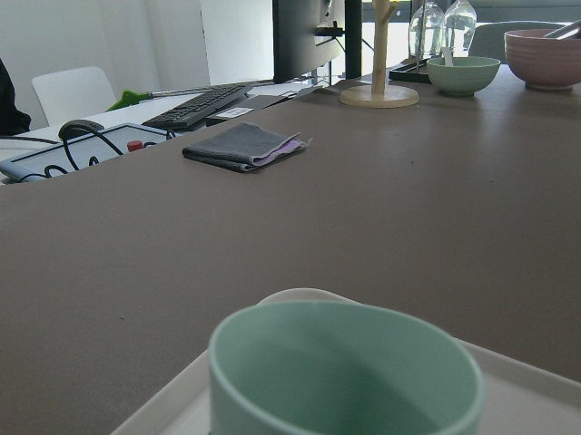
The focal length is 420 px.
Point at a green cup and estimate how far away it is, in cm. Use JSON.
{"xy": [301, 367], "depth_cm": 16.0}
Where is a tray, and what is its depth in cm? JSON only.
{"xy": [531, 401], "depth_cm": 21.0}
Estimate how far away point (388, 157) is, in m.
0.53
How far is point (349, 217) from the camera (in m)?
0.39
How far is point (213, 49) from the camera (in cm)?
221.3
